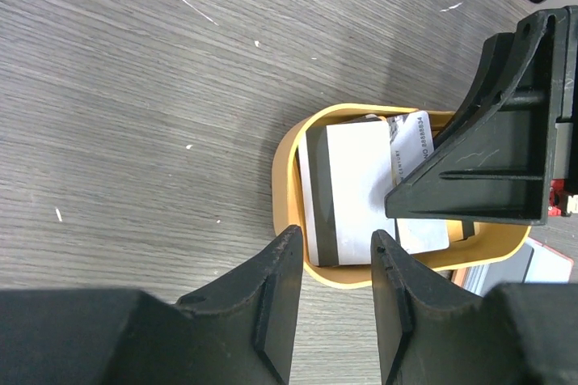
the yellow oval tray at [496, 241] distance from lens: 27 cm
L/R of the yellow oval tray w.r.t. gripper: Right
